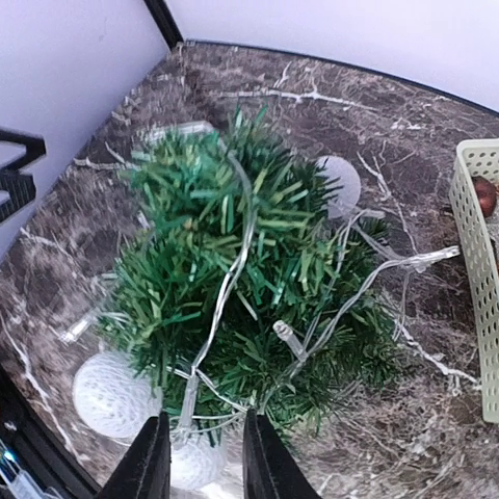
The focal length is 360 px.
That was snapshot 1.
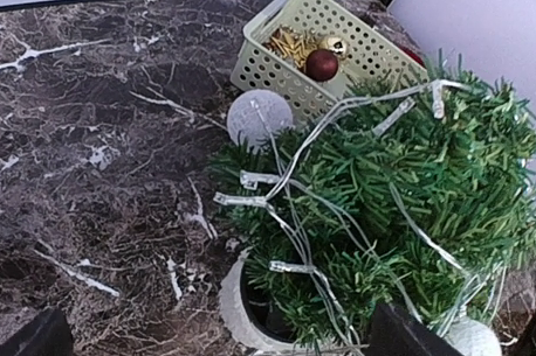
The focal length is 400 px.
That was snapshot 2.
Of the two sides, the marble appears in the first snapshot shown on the right.
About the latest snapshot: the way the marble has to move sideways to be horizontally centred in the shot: right.
